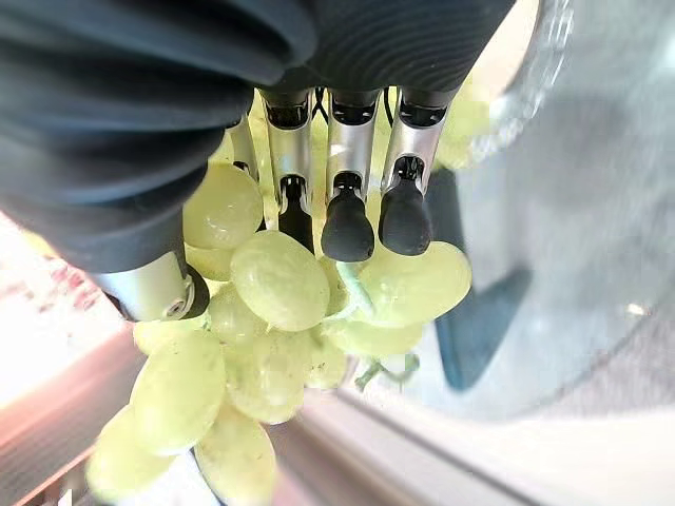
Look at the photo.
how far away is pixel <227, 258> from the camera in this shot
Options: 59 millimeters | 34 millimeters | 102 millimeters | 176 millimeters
102 millimeters
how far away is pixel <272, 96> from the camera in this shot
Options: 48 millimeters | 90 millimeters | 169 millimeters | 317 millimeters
90 millimeters
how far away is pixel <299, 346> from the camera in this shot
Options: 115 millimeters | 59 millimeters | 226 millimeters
115 millimeters
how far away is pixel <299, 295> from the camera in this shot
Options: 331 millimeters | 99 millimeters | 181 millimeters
99 millimeters
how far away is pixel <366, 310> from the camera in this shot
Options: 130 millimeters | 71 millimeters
130 millimeters
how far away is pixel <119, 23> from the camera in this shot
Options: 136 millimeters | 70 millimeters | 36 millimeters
36 millimeters
